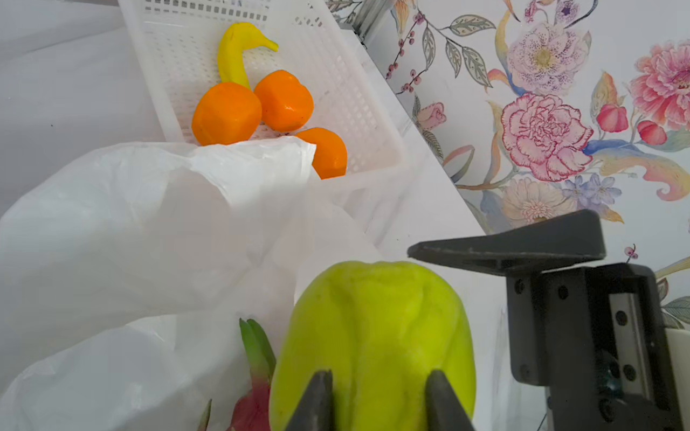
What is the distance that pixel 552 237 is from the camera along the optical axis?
14.7 centimetres

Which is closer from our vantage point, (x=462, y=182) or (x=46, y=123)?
(x=46, y=123)

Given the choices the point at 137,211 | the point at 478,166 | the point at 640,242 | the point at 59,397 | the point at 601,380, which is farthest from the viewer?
the point at 478,166

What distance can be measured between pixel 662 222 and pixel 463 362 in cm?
57.0

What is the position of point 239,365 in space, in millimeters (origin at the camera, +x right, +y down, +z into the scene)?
(-94, 126, 352)

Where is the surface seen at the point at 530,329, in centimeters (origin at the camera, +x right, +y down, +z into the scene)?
(9.4, 5.4, 17.9)

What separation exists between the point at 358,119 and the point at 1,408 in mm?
405

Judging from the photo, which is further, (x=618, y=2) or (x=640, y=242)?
(x=640, y=242)

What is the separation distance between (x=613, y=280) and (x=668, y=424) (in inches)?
1.99

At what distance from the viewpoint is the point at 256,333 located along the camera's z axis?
35.6 centimetres

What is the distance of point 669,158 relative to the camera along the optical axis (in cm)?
46.6

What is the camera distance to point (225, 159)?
21.7cm

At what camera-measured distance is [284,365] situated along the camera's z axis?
0.13 m

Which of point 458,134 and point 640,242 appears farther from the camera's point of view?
point 458,134

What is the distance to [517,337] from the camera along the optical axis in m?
0.19

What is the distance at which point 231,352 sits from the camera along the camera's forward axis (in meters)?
0.35

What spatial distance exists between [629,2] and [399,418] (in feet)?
2.03

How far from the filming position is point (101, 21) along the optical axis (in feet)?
1.49

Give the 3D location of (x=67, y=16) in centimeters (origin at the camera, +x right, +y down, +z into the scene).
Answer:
(-31.7, -21.6, 43.5)

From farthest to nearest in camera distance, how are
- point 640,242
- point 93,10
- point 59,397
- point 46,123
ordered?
point 640,242
point 93,10
point 46,123
point 59,397

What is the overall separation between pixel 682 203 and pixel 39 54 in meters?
0.81

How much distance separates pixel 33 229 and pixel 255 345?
8.04 inches

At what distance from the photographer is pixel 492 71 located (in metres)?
0.62
